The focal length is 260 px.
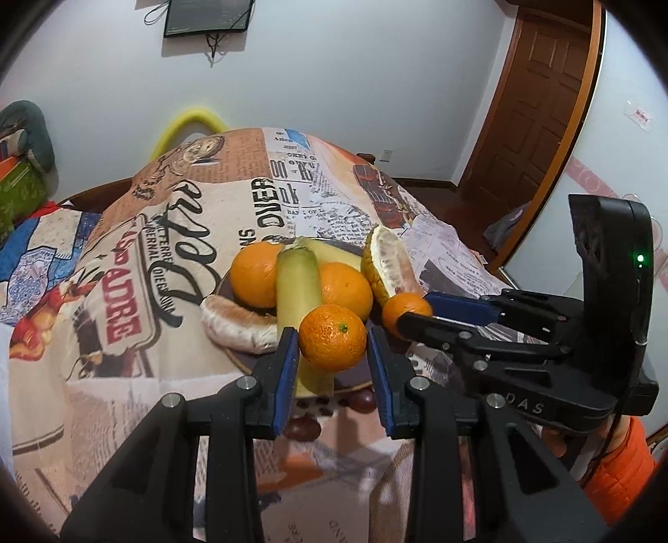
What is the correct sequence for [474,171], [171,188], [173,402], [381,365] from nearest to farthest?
[173,402] → [381,365] → [171,188] → [474,171]

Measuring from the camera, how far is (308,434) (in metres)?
0.155

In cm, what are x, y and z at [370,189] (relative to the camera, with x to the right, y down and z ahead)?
(7.4, -16.6, 51.2)

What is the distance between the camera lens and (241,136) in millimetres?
475

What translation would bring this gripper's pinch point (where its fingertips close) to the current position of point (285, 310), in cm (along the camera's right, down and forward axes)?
(-3.2, -0.7, 3.7)

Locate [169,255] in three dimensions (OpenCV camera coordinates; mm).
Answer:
(-199, -16, 263)

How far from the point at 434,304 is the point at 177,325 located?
0.215 m

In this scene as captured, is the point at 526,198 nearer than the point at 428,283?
No

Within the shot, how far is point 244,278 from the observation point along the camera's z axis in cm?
21.0

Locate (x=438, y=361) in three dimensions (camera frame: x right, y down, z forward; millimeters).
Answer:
(98, 87, 220)

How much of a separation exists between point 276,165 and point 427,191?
1.828m

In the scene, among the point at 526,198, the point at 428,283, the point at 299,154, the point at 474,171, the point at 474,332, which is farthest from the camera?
the point at 474,171

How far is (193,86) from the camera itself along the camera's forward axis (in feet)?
2.803

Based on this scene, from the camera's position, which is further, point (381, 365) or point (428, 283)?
point (428, 283)

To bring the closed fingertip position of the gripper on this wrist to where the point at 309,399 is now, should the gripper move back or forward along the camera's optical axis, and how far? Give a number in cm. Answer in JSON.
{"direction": "forward", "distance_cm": 5.3}

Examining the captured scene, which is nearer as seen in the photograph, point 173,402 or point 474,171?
point 173,402

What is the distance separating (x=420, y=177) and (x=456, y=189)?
16.67 inches

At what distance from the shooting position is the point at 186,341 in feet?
0.609

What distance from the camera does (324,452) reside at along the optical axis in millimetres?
153

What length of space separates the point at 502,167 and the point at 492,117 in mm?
433

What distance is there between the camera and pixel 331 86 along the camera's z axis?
45.64 inches

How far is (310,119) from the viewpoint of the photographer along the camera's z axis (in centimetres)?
126.9

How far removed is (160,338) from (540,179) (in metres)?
2.123

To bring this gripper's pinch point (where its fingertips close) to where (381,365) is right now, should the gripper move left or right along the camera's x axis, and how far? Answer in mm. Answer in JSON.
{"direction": "right", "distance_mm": 18}

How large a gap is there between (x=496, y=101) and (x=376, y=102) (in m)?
1.101

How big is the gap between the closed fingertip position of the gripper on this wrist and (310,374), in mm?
33

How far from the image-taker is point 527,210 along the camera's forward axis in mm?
1002
